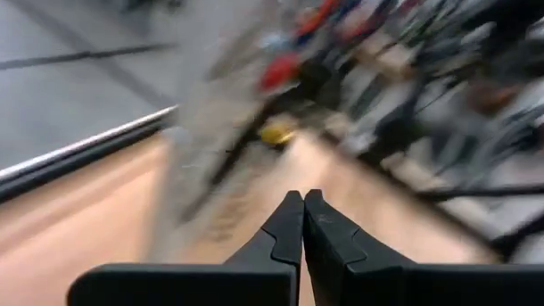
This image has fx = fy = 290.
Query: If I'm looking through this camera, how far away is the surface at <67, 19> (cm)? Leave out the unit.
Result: 212.3
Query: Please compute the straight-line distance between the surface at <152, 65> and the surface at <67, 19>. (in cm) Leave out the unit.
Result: 69.2
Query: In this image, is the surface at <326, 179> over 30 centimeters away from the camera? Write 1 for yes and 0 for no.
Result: 1
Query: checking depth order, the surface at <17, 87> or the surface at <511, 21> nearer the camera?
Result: surface at <511, 21>
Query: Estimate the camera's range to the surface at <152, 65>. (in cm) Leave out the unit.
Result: 215.8
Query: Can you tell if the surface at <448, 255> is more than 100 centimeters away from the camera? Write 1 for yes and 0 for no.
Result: 0
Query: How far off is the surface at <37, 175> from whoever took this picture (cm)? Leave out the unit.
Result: 33.0
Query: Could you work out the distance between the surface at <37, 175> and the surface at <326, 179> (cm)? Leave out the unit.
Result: 44.3
